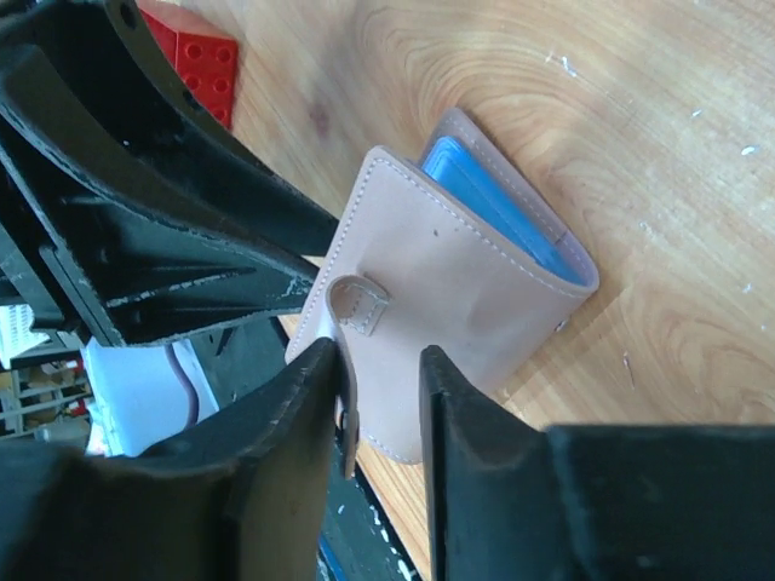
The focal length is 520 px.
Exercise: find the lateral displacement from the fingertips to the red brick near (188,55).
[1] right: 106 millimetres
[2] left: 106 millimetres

[2]

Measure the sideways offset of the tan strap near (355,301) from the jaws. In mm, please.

left: 8 millimetres

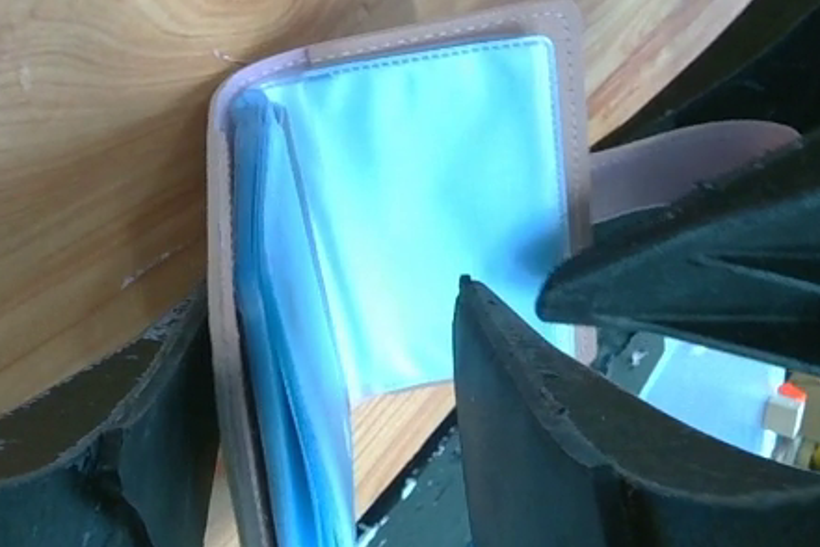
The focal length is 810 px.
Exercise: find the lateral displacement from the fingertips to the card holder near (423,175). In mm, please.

right: 16 millimetres

